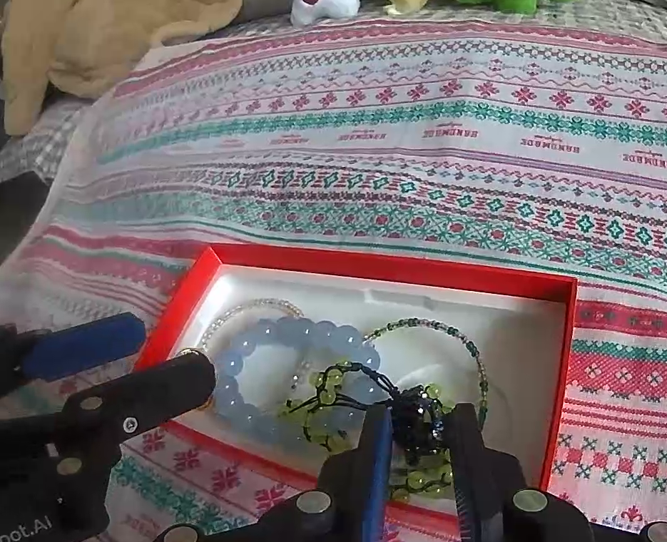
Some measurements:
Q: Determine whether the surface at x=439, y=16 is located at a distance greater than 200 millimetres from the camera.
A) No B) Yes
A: B
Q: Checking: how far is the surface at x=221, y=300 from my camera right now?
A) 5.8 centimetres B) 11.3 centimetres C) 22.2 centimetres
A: C
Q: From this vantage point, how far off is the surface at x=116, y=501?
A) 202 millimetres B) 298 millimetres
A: A
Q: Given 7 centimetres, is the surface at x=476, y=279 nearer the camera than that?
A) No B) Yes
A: A
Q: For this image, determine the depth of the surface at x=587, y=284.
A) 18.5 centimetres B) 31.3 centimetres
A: A
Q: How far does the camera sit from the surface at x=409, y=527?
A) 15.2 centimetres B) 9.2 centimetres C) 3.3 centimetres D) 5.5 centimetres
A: A
